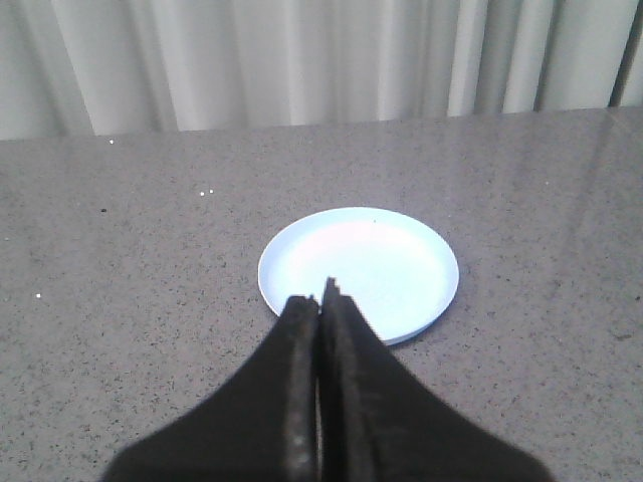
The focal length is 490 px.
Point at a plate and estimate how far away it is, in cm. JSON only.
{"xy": [389, 261], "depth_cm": 49.0}
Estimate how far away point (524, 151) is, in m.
0.648
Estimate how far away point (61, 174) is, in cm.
66.5
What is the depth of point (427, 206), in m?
0.562
